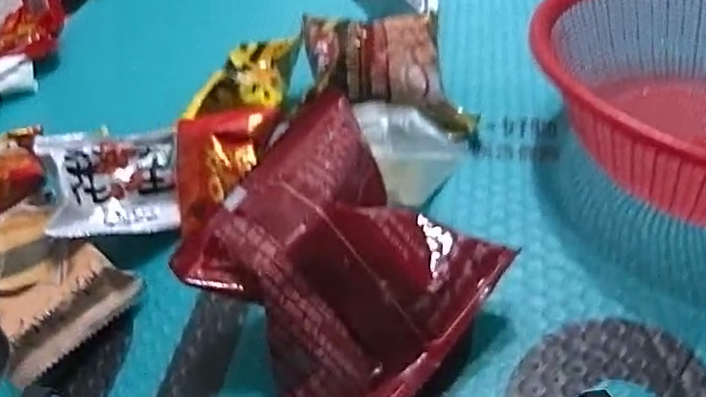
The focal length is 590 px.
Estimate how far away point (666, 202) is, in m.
0.21
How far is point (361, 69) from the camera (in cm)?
27.2
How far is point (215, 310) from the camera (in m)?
0.23
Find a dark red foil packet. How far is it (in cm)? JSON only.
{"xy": [342, 277], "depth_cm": 17.6}
